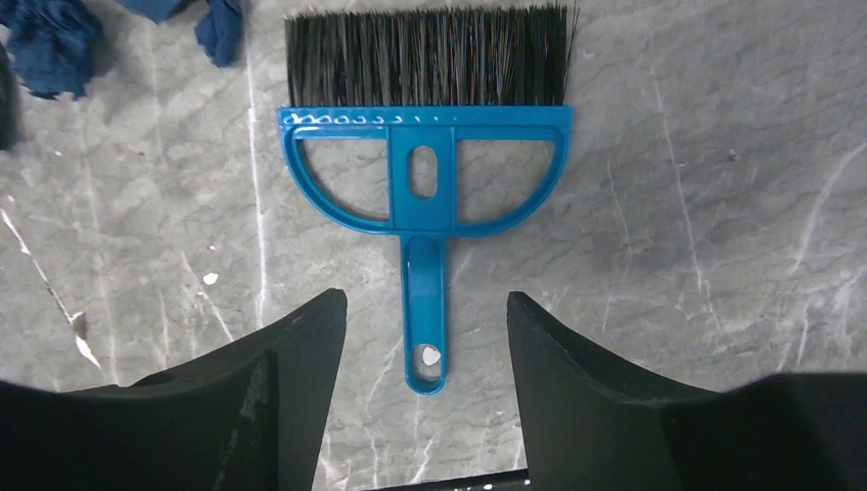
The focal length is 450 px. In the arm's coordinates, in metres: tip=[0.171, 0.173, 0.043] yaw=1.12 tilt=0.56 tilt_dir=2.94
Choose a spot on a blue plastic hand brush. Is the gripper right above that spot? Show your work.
Blue plastic hand brush: pixel (424, 174)
Going straight down, the gripper lands at: (440, 261)
Error right in the picture ≈ -0.007 m
Error up in the picture ≈ 0.035 m
Picture right, in the arm's axes = (cos(yaw), sin(yaw)) = (cos(1.12), sin(1.12)) = (0.436, 0.900)
Picture up, in the arm's axes = (-sin(yaw), cos(yaw)) = (-0.900, 0.436)
Move = error right × picture right + error up × picture up = -0.007 × (0.436, 0.900) + 0.035 × (-0.900, 0.436) = (-0.035, 0.009) m
New position = tip + move = (0.171, 0.173) + (-0.035, 0.009) = (0.136, 0.182) m
Distance to move = √((-0.035)² + 0.009²) = 0.036 m
Lined up (within 0.02 m)? 0.036 ≥ 0.02, so no
